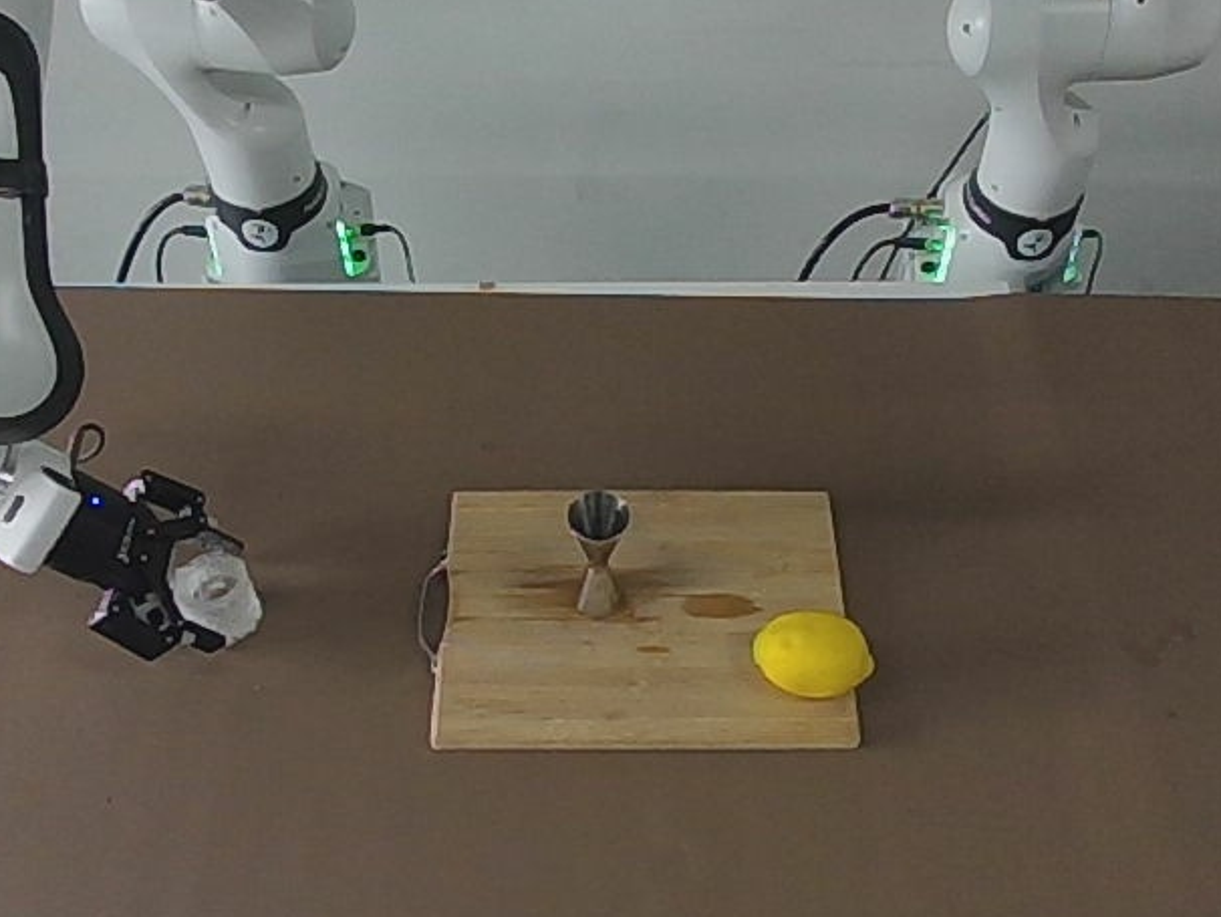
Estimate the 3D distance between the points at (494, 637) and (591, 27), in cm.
104.7
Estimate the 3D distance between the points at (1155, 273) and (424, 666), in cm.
161.0
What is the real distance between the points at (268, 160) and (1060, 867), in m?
0.967
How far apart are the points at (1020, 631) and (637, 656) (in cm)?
31.9
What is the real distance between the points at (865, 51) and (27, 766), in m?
1.412
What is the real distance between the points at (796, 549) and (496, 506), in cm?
26.0
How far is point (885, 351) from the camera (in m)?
1.211
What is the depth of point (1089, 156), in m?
1.230
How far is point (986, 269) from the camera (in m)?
1.358
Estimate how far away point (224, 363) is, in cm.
119.1
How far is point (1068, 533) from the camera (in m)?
1.078
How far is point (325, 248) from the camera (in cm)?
134.2
